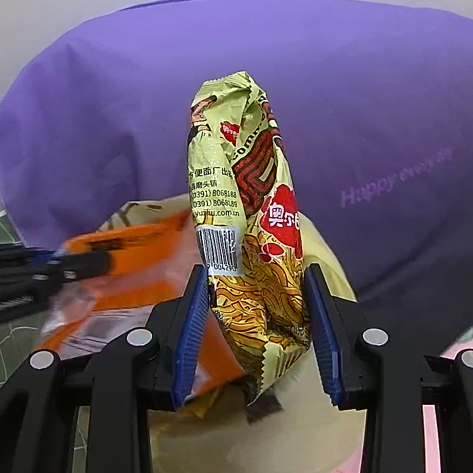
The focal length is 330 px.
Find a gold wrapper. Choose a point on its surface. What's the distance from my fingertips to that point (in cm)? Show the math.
Where the fingertips would meet: at (258, 284), depth ≈ 12.9 cm
Gold wrapper: at (241, 188), depth ≈ 12.8 cm
Ahead = object depth - fingertip depth = 12.8 - 12.9 = -0.1 cm
Right of the fingertips ≈ -0.7 cm
Down from the fingertips ≈ -3.8 cm
Straight-line distance = √(ahead² + right² + down²) = √((-0.1)² + (-0.7)² + (-3.8)²) = 3.9 cm
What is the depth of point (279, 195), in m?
0.12
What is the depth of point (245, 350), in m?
0.11
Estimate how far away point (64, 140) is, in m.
0.33
